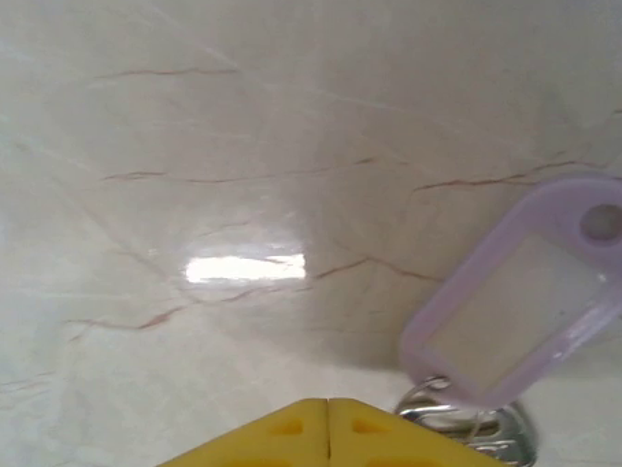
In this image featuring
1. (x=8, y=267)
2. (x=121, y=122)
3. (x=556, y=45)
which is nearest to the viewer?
(x=556, y=45)

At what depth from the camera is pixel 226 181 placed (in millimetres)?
88

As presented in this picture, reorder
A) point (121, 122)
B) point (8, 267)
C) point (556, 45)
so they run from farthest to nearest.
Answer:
point (8, 267) → point (121, 122) → point (556, 45)

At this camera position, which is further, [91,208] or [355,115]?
[91,208]

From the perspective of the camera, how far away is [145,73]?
0.08 m

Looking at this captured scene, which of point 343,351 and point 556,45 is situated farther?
point 343,351

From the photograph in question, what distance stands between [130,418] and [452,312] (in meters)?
0.08

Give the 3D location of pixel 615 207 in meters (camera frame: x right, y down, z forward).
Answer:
(0.043, -0.004, 0.074)

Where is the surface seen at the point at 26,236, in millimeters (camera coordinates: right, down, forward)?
(-55, 1, 105)

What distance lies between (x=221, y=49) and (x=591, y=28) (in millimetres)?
49

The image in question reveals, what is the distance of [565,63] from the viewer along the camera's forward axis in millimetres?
67

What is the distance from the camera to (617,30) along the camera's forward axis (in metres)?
0.06

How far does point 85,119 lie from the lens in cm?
8.9

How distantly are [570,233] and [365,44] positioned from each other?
40mm

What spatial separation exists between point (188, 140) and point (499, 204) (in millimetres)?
49

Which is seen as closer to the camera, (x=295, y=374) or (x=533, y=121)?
(x=533, y=121)

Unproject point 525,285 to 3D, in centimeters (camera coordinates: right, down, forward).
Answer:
(3.4, 0.8, 8.4)

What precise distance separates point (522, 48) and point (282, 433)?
63 mm

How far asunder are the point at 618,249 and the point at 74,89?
0.286 ft

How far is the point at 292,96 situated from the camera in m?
0.08

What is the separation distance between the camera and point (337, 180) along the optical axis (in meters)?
0.08

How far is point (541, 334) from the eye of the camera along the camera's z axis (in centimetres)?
8.7

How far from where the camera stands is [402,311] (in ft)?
0.30
